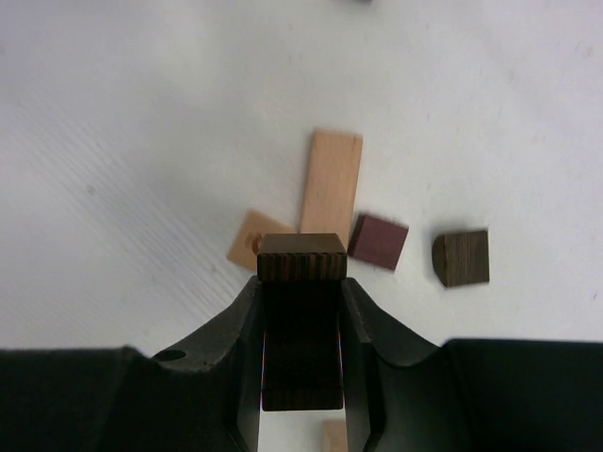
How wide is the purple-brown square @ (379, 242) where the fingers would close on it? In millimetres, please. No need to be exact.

31 mm wide.

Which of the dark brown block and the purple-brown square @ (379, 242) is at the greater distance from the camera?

The farther one is the purple-brown square.

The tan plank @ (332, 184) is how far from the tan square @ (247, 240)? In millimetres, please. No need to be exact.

About 59 mm, straight-line.

